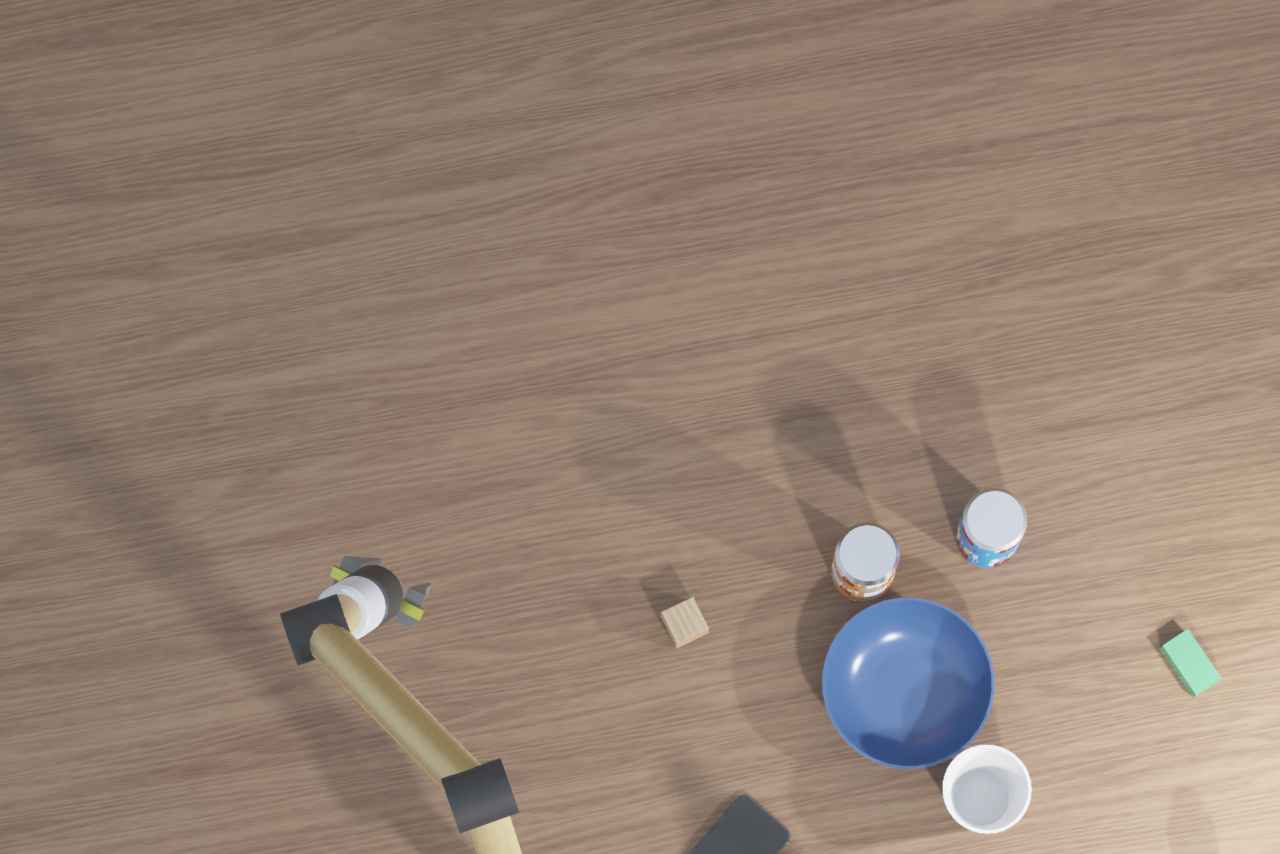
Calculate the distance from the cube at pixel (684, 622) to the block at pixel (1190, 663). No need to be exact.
0.5 m
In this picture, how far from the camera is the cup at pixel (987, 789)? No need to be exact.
5.0 m
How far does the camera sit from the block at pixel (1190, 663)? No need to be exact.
5.0 m
